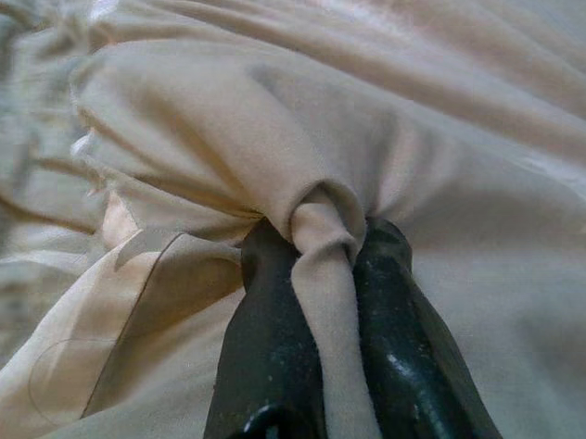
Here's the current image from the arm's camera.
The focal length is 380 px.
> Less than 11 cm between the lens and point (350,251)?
Yep.
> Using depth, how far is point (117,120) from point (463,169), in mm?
Approximately 102 mm.
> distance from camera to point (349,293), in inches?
Approximately 2.4 in.
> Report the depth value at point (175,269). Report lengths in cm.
Estimated at 9.1 cm.
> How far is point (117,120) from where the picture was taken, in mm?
Around 113 mm.
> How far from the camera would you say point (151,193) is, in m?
It's roughly 0.104 m from the lens.
